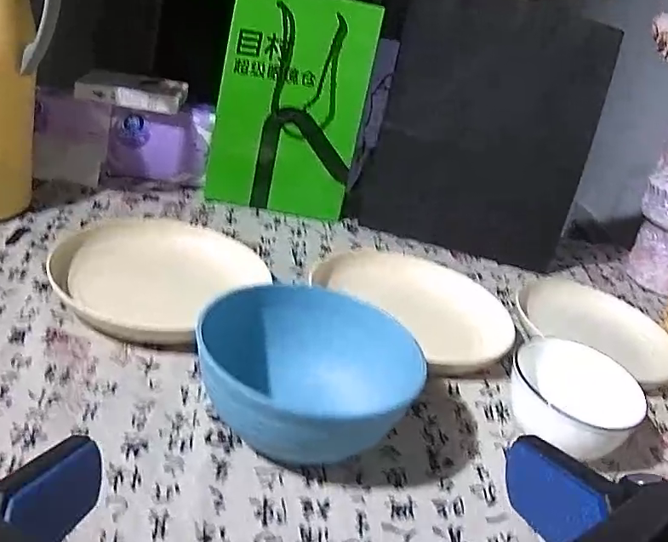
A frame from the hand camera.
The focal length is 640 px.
What is the distance between the camera and the spot at pixel <502, 22> (mm)? 706
How much distance lies between the blue bowl at <313, 370> and the spot at pixel <624, 181>, point to point (mm)? 1454
